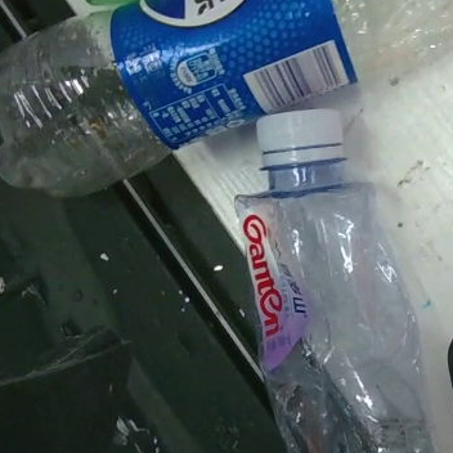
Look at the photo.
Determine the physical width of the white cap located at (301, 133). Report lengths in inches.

0.7 inches.

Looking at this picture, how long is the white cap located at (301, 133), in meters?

0.030 meters.

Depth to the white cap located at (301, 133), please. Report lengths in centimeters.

20.0 centimeters.

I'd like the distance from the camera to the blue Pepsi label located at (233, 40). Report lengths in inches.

7.3 inches.

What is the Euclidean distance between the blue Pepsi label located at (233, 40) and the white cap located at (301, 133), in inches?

1.5 inches.

